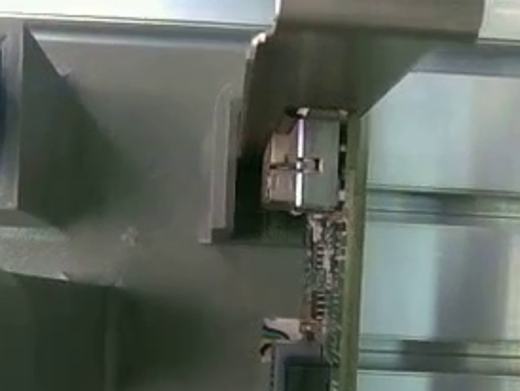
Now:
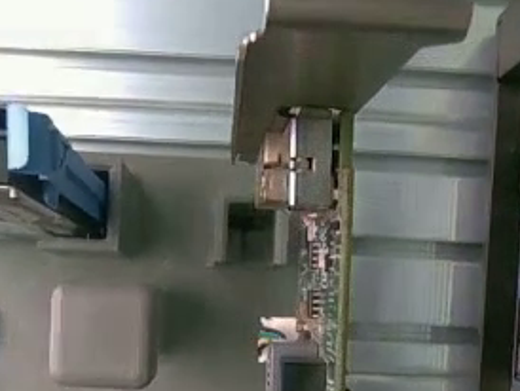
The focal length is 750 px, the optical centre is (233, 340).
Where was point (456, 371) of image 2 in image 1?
out of view
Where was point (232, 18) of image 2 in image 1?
out of view
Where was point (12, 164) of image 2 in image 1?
out of view
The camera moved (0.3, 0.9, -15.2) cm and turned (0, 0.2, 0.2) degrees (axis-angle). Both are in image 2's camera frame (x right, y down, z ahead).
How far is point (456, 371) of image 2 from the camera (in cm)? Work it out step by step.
Same point in image 1: out of view, so can't triangulate
Depth by eye ≈ 35.5 cm
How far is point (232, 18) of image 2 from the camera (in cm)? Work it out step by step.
Same point in image 1: out of view, so can't triangulate
Depth by eye ≈ 34.4 cm
